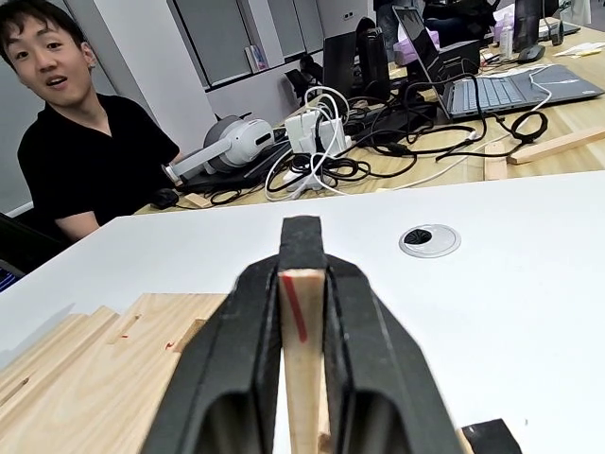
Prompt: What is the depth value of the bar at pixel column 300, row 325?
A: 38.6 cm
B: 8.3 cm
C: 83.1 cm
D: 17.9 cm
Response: B

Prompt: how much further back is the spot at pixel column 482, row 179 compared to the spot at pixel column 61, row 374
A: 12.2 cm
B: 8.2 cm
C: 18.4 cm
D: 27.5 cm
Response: A

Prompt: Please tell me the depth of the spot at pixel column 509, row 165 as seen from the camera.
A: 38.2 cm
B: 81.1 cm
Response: A

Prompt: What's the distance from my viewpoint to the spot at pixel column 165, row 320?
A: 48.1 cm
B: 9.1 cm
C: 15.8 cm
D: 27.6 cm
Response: D

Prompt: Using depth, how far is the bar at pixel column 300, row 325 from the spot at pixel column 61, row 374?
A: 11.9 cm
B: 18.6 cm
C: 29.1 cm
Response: C

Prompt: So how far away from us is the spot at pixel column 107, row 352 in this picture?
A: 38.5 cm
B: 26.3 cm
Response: B

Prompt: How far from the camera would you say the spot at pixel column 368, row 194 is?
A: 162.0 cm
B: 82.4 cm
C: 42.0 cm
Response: C

